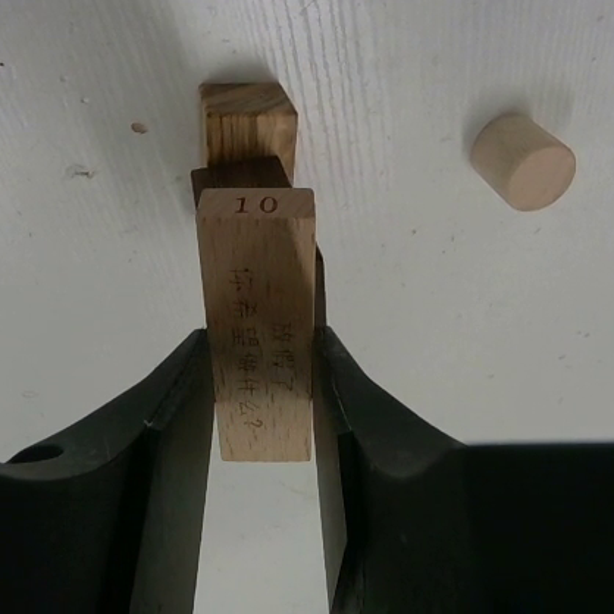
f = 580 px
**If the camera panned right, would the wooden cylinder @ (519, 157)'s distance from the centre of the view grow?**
no

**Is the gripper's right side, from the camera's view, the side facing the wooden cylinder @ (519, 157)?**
yes

